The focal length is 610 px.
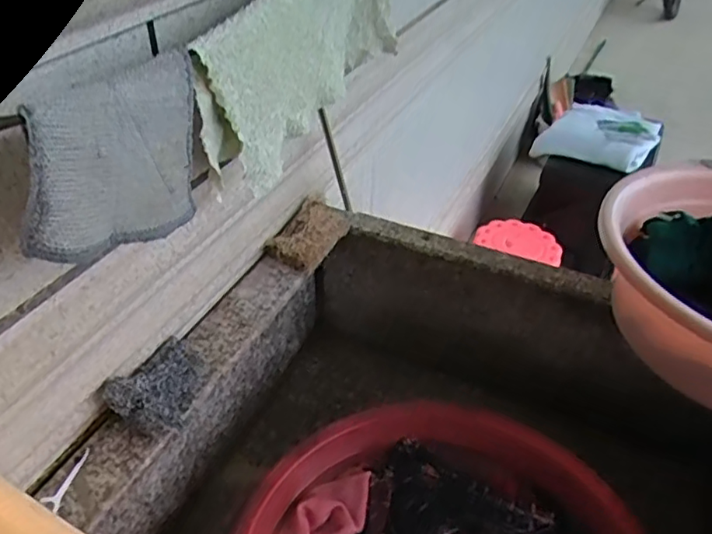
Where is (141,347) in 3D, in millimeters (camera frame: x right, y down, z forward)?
(-193, 73, 549)

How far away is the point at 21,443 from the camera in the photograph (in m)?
0.450

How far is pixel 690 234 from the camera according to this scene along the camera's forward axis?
60.2 centimetres

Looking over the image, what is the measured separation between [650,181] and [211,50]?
0.475m

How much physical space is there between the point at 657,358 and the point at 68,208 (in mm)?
497

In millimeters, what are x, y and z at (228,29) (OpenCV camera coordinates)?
(-93, -172, 441)

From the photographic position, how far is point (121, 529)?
58.6cm

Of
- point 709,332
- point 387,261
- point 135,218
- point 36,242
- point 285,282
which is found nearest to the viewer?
point 36,242

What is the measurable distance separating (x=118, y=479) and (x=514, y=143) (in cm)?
179.2

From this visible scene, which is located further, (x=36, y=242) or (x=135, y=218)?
(x=135, y=218)

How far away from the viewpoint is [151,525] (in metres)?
0.633

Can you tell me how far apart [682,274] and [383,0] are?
1.314 feet

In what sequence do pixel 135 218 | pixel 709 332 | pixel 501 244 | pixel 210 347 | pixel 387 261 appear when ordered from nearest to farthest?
pixel 135 218, pixel 709 332, pixel 210 347, pixel 387 261, pixel 501 244

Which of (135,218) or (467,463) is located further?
(467,463)

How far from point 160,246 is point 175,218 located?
9.3cm

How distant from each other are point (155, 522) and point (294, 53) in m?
0.491

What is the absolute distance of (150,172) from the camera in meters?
0.405

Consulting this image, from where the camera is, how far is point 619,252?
0.538 m

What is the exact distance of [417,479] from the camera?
24.71 inches

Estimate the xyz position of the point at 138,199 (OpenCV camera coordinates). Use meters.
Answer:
(-0.144, -0.045, 0.404)

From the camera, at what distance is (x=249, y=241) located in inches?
26.45

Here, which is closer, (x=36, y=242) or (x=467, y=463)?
(x=36, y=242)

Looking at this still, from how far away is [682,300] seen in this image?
49.0cm
